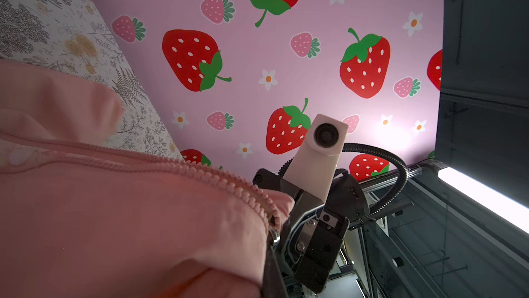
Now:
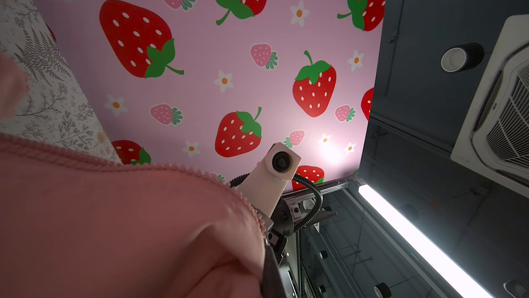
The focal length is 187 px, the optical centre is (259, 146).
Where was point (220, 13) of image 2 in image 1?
[258, 15]
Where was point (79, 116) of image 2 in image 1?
[156, 131]
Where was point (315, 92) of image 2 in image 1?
[367, 71]
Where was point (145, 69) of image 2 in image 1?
[199, 84]
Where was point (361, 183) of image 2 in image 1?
[441, 167]
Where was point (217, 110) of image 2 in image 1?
[264, 109]
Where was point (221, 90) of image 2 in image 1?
[266, 89]
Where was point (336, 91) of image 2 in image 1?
[392, 64]
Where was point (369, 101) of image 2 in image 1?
[438, 67]
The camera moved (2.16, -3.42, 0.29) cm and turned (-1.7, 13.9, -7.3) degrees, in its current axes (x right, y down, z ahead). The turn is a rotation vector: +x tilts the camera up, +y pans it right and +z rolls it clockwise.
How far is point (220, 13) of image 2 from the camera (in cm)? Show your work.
Match in image 1: (258, 15)
Lens distortion: small, but non-square pixels can throw off triangulation
Estimated depth ~ 53.3 cm
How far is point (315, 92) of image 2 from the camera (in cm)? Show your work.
Match in image 1: (367, 71)
Lens distortion: small
Without the rotation = (367, 71) rotated by (1.7, -13.9, 7.3) degrees = (322, 83)
Disparity in y = 83 - 92 = -9 px, too small to triangulate
Estimated depth ~ 69.0 cm
